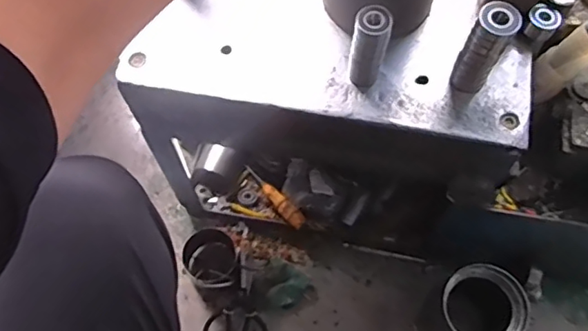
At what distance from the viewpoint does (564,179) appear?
732mm

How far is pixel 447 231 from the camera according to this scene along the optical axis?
895 millimetres

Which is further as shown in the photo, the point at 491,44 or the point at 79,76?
the point at 491,44

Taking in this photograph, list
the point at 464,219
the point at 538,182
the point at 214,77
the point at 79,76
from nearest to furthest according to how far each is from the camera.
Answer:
1. the point at 79,76
2. the point at 214,77
3. the point at 538,182
4. the point at 464,219

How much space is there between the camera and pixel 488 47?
0.549m

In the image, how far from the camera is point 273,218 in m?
1.005

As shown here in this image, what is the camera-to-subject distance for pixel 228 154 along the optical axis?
1.002 meters

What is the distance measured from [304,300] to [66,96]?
759 mm

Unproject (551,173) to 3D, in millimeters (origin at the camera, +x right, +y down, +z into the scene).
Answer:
(336, 10, 725)

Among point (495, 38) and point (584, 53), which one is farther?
point (584, 53)

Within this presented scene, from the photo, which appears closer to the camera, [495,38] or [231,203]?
[495,38]

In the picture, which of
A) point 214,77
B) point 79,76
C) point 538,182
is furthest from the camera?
point 538,182

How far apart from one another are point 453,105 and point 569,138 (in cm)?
18.9

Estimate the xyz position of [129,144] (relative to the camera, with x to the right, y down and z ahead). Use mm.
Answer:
(-331, -42, 1114)

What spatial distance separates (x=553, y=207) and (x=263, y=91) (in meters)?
0.441

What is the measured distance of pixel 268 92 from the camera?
2.049 ft

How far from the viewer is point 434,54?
0.649m

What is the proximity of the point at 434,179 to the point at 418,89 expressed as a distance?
0.460ft

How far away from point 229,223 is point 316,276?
0.605 feet

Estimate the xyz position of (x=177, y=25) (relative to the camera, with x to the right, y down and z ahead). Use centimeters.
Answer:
(-13.9, -16.8, 66.1)

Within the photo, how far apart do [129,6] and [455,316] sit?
2.720ft

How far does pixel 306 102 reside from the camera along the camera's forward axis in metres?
0.618

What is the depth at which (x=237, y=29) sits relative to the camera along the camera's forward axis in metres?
0.660
